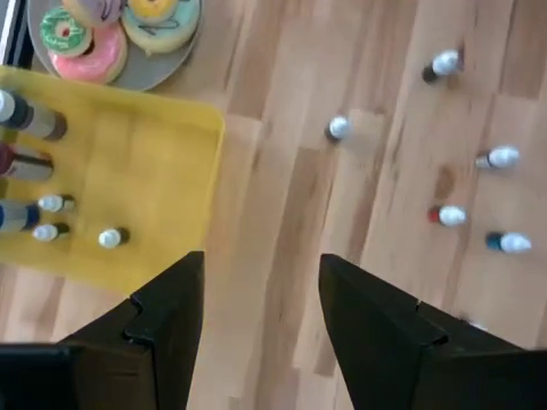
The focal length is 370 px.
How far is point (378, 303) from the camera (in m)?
0.074
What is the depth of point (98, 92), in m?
0.360
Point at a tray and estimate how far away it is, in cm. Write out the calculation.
Pixel: (135, 154)
Endpoints: (65, 275), (102, 86)
Apparent size = sqrt((102 - 65)^2 + (275 - 86)^2) = 193 px
Real size ≈ 20.6 cm
Distance = focal length * real size / apparent size = 370 * 20.6 / 193 = 39.5 cm
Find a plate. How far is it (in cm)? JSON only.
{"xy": [147, 70], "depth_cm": 39.9}
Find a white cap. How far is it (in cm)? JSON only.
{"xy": [514, 243], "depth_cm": 32.5}
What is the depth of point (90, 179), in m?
0.411
